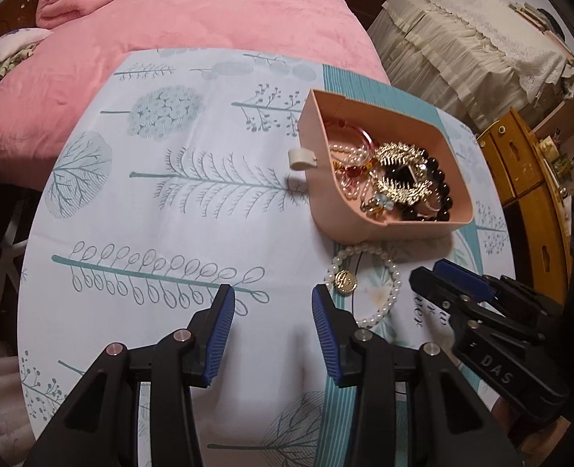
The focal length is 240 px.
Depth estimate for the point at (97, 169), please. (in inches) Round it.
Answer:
6 inches
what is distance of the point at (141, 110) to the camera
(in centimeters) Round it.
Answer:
19 centimeters
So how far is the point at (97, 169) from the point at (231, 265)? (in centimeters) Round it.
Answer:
16 centimeters
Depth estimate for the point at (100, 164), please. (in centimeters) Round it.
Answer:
17 centimeters
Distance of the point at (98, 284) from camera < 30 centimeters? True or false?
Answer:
true
